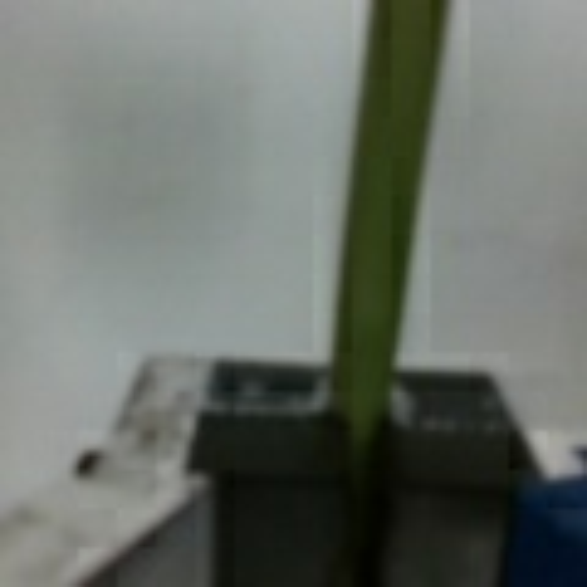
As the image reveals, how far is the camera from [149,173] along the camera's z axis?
0.247 m

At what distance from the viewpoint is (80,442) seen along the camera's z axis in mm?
284

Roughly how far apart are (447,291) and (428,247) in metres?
0.019

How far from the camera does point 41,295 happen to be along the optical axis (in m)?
0.260

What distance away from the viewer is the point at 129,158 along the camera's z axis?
0.244 metres

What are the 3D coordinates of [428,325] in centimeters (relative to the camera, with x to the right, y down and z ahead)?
(4.2, 0.3, 28.0)

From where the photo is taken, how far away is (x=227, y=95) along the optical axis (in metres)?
0.240

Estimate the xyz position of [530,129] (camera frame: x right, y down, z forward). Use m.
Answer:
(0.073, -0.064, 0.254)

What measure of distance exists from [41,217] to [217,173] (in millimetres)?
60

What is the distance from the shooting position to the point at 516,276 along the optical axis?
0.906 ft

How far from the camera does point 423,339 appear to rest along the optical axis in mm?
282

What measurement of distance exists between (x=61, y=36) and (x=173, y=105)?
37 mm

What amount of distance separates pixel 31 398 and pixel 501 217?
184 mm

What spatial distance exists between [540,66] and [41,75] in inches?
6.27

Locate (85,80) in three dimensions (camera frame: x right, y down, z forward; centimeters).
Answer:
(-7.2, -7.4, 23.4)

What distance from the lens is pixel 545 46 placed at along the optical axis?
0.244 meters

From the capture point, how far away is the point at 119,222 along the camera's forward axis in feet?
0.828

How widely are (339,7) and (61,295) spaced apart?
134 mm
